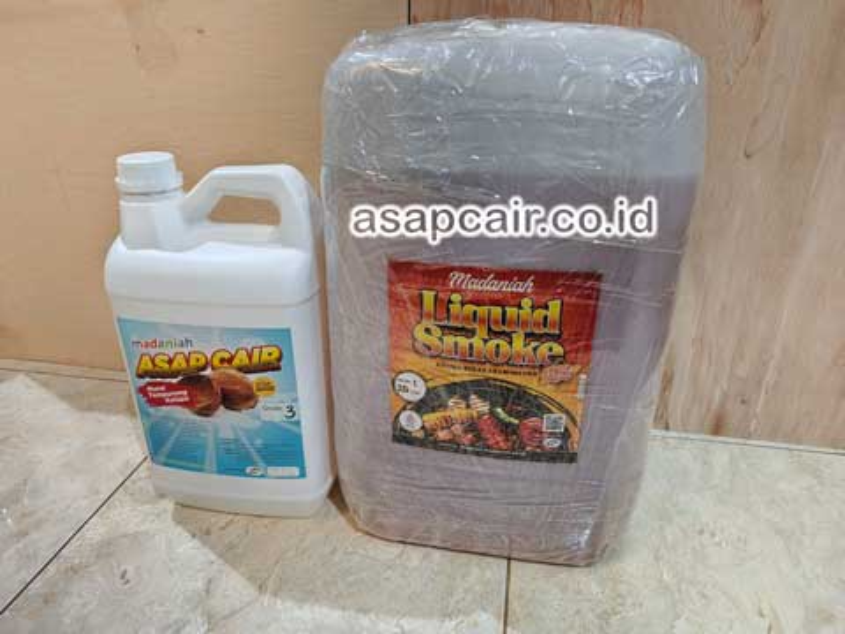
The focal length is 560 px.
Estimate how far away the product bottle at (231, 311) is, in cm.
52.4
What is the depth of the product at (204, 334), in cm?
52.4
